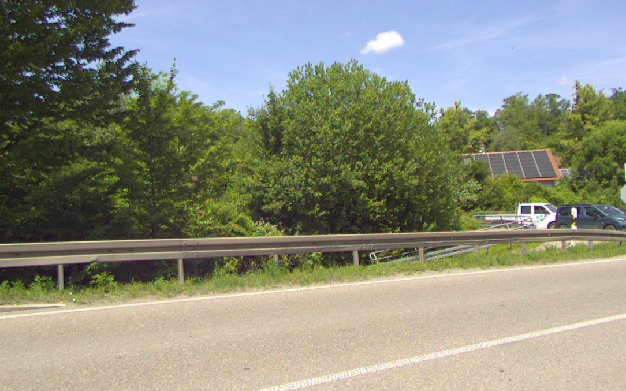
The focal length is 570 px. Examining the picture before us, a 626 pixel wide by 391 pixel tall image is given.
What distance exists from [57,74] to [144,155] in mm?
2768

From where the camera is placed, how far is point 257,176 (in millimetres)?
22685

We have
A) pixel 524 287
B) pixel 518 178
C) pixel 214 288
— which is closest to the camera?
pixel 214 288

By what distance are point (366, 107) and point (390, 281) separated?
532 inches

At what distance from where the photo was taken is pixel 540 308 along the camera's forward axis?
813cm

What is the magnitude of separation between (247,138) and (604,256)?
13.3 metres

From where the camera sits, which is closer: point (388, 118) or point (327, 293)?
point (327, 293)

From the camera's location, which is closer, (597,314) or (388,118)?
(597,314)

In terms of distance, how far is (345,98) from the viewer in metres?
23.6

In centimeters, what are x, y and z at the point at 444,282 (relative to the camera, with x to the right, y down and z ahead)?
(218, 141, 1009)

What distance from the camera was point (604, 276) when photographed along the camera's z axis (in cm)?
1169

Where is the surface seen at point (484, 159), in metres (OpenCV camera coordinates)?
(17.77, -3.65, 63.88)

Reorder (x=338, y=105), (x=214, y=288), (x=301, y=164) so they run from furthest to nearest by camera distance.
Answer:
(x=338, y=105) > (x=301, y=164) > (x=214, y=288)

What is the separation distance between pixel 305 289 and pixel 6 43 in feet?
20.8

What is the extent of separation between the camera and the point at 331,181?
69.3 feet

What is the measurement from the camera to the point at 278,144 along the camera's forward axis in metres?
24.3

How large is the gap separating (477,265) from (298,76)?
13562 mm

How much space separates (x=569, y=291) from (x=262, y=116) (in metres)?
15.7

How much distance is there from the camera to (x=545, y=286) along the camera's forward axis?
1014cm

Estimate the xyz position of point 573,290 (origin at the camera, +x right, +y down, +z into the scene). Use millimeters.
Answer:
(4060, 1452, 9790)

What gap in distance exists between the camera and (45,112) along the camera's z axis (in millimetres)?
10871

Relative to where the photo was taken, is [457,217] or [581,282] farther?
[457,217]

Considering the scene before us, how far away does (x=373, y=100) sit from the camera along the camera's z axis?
83.5ft
